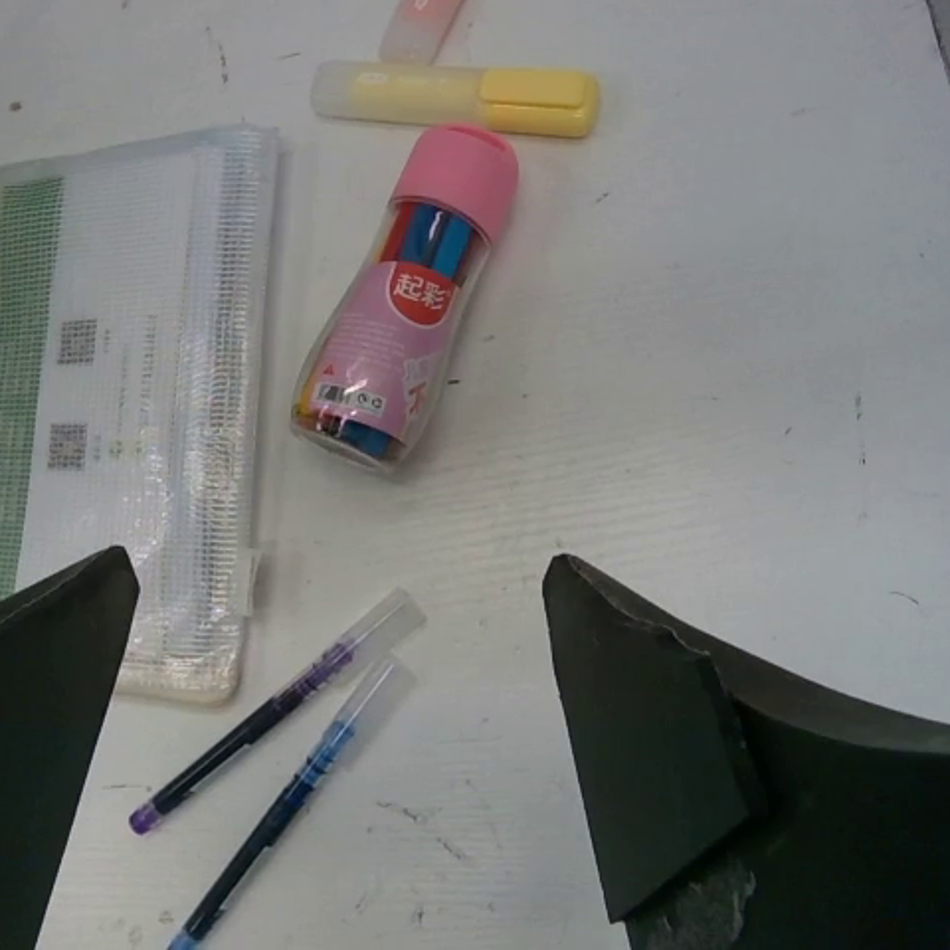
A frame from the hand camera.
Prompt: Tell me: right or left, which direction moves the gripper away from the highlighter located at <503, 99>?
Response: left

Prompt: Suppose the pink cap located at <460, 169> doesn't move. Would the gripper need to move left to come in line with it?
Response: No.

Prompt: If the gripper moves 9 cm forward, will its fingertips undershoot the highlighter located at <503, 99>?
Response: Yes.

